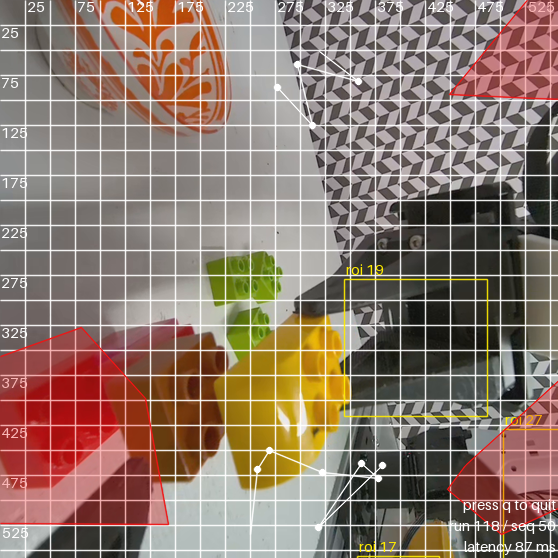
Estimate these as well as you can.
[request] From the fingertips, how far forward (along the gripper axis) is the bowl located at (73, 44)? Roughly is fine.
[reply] Close to 11 centimeters.
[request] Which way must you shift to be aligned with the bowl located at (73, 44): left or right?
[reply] Left, I think.
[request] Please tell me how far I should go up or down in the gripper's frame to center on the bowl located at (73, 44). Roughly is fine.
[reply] About 10 centimeters up.
